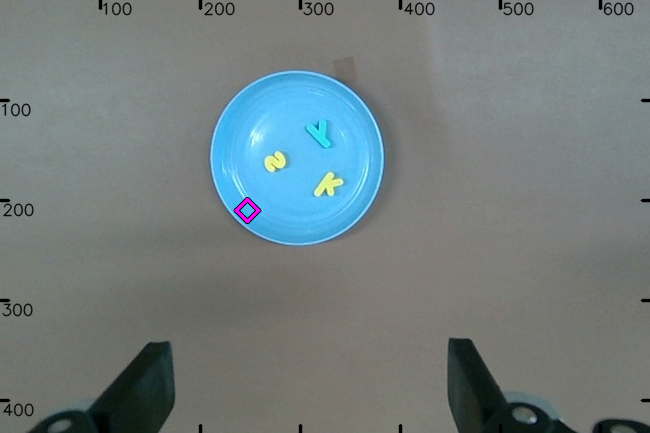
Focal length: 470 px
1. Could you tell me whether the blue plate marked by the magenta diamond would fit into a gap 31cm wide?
Yes.
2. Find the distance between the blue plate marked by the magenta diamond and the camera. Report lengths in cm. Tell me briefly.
It's 54.7cm away.
